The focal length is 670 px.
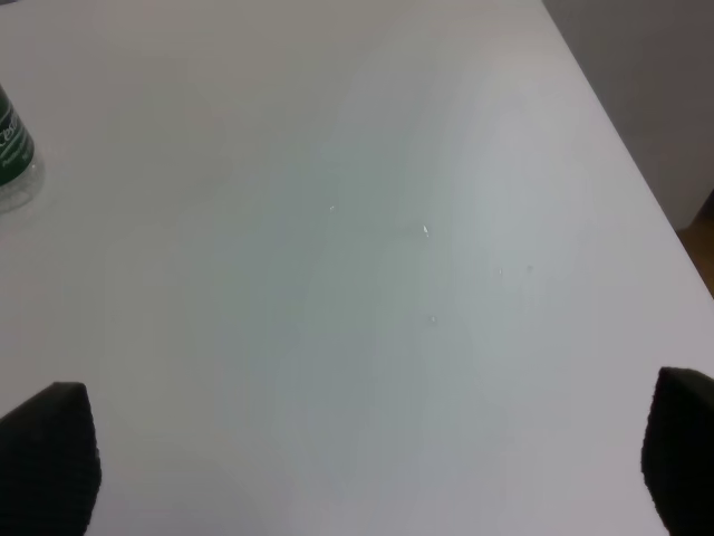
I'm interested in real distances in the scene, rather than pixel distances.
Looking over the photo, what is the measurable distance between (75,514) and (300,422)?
261 mm

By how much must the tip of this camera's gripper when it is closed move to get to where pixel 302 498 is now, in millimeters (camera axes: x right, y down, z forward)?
(-30, 81, 215)

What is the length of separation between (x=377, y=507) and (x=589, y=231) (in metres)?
0.226

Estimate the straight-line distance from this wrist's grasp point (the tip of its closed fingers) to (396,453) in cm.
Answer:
23.8

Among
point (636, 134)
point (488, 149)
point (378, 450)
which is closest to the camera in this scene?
point (378, 450)

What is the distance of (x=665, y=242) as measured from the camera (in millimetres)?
432

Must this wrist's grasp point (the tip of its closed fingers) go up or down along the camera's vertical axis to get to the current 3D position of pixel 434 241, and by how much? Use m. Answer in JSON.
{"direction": "up", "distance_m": 0.050}

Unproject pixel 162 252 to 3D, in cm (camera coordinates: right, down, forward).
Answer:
(-12.2, -1.2, 43.0)

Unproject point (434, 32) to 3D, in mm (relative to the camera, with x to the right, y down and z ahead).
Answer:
(68, -202, 571)

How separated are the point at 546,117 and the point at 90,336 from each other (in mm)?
351

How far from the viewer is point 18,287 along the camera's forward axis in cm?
41.4

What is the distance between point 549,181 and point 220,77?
26.7cm

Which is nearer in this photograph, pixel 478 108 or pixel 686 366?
pixel 686 366

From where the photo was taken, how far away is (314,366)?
37.9cm

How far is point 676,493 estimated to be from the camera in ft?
0.356

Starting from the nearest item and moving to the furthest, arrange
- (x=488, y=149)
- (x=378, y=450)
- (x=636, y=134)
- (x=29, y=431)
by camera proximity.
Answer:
1. (x=29, y=431)
2. (x=378, y=450)
3. (x=488, y=149)
4. (x=636, y=134)

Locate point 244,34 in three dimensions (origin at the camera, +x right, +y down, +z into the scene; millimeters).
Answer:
(-92, -201, 571)

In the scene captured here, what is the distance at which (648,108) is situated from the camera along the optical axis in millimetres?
963

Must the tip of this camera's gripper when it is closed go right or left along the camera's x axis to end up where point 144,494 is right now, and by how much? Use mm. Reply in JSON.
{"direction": "left", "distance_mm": 109}

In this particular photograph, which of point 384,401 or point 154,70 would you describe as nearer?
point 384,401

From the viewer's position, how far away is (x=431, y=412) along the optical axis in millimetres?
362

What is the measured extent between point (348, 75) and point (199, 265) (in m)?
0.211

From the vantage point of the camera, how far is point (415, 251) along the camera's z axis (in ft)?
1.408

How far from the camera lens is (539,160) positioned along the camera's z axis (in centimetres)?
47.8

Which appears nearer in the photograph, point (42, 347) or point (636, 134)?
point (42, 347)

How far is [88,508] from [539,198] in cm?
39.7

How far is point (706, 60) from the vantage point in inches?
35.86
